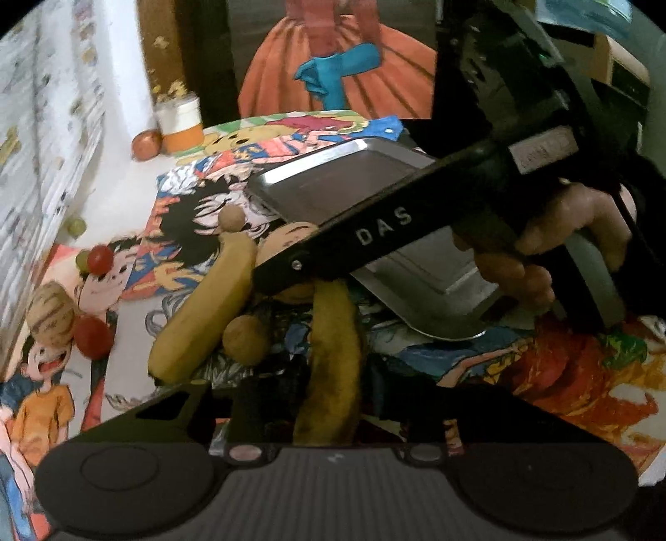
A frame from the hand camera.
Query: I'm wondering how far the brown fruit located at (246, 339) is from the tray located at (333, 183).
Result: ~22.7 cm
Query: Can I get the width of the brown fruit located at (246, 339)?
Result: 2.7 cm or so.
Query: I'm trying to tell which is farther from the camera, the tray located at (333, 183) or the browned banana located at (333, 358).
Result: That would be the tray.
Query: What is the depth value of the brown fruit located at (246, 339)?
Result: The depth is 16.0 cm.
